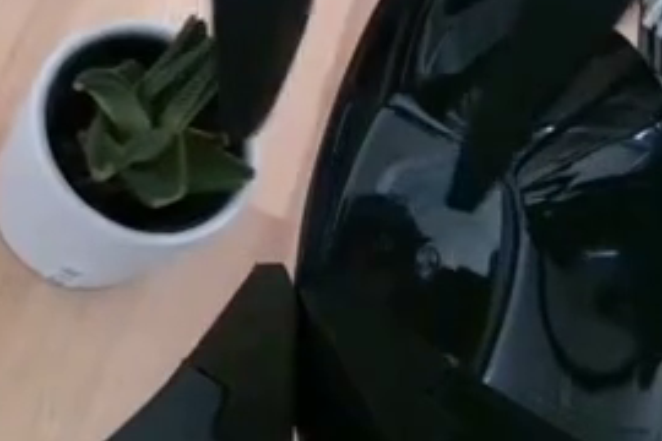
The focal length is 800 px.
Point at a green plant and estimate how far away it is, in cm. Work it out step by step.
Position in the image: (155, 158)
Opposite edges: (79, 144), (204, 107)
Span in the image = √((204 − 79)² + (144 − 107)²) = 130 px
Physical span ≈ 3.9 cm
Distance from the camera = focal length × physical span ÷ span in the image = 800 × 3.9 ÷ 130 = 24.0 cm
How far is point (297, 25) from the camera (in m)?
0.11
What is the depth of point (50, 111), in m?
0.24
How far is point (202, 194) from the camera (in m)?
0.25
